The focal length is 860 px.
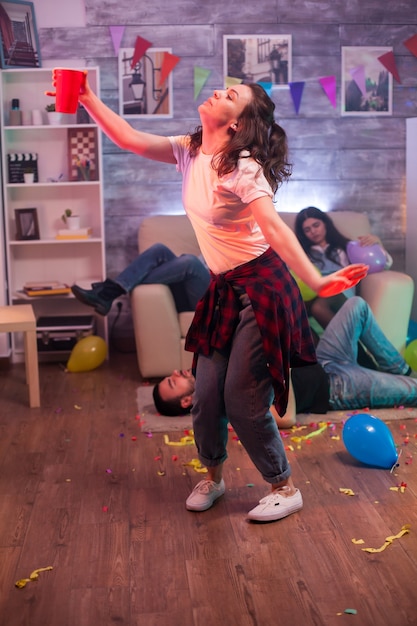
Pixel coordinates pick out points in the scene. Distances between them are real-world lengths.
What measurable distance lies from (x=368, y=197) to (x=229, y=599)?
12.1 ft

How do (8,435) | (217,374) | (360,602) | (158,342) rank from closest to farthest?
(360,602) → (217,374) → (8,435) → (158,342)

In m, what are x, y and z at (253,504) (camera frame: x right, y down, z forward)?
(0.15, 0.63, 2.83)

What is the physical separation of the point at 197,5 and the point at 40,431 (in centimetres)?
285

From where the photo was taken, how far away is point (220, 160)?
94.7 inches

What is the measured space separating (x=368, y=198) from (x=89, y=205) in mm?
1756

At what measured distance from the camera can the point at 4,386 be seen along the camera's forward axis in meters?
4.54

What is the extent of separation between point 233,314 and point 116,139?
0.65 meters

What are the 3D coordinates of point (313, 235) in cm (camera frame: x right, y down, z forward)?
(60, -44, 491)

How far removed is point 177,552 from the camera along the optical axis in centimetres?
247

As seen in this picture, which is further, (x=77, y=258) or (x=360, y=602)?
(x=77, y=258)

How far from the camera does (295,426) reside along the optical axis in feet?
12.2

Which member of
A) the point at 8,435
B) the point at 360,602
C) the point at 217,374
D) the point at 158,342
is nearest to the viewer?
the point at 360,602

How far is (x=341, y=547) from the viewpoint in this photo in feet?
8.16

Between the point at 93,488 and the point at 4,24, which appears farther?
the point at 4,24

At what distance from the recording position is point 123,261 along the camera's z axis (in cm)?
539

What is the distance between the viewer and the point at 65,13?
5.12m

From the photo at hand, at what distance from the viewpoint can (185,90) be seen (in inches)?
206

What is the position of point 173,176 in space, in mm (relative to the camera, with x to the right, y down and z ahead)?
(-217, -846, 5320)

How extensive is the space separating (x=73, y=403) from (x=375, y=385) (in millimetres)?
1450

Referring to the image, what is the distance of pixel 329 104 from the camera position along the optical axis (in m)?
5.31

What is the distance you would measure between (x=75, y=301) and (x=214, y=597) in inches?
134

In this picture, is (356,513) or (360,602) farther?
(356,513)
